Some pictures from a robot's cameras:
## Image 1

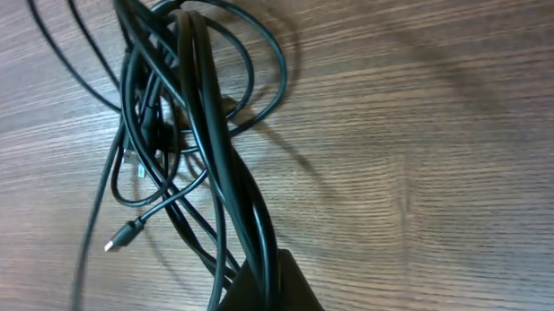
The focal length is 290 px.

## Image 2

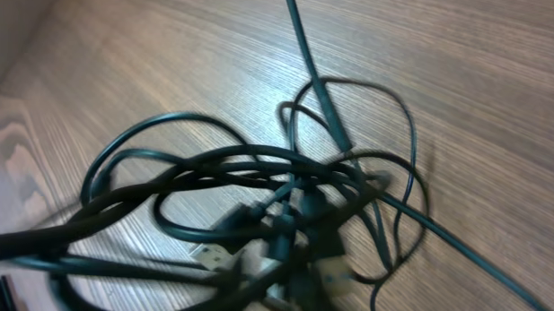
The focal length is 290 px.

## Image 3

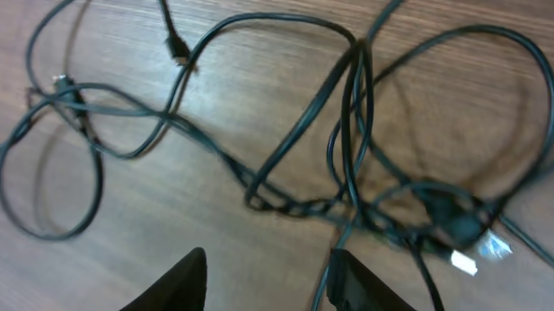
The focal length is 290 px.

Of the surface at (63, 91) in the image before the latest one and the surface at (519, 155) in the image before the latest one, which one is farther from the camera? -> surface at (63, 91) in the image before the latest one
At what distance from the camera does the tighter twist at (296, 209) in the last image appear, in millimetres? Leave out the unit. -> 176
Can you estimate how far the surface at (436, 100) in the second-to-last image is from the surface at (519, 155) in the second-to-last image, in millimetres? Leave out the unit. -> 70
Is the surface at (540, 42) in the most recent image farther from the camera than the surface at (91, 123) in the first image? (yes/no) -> No.
